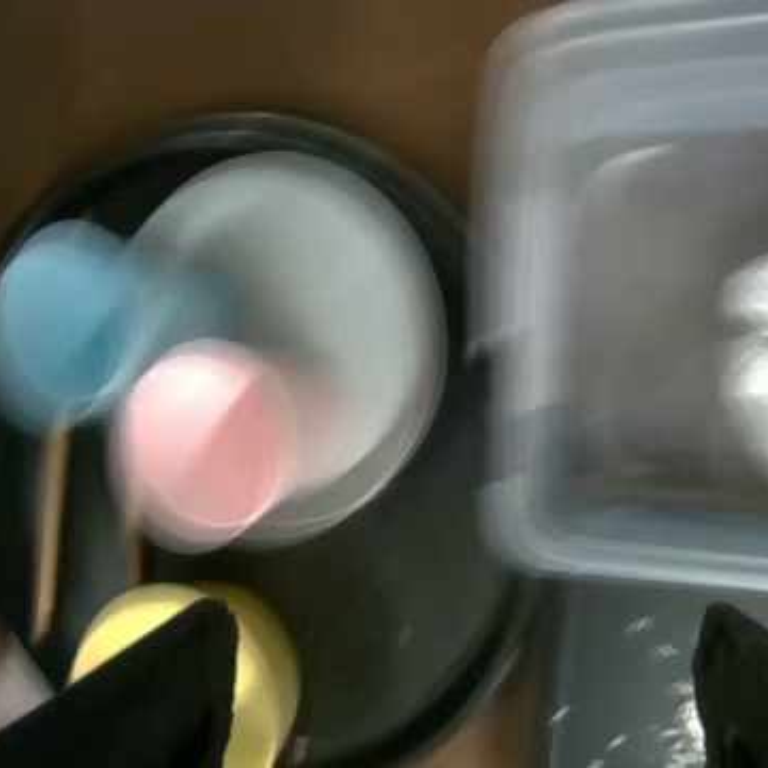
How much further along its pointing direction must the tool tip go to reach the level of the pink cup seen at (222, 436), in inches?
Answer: 6.9
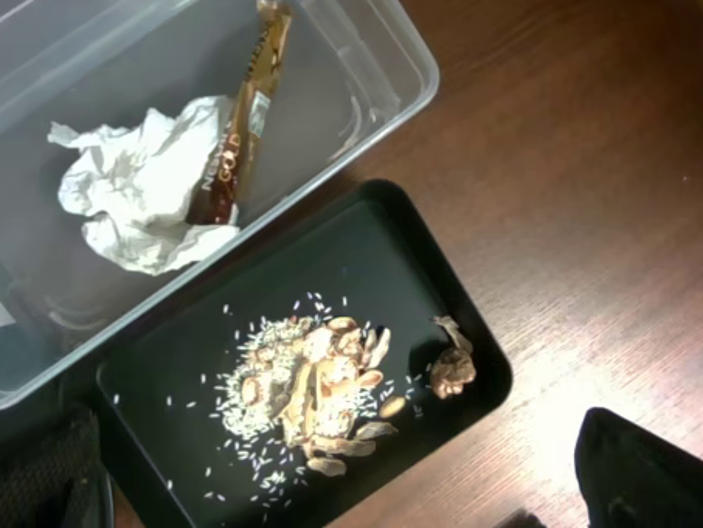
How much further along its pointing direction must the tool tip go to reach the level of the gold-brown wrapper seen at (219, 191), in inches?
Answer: 9.6
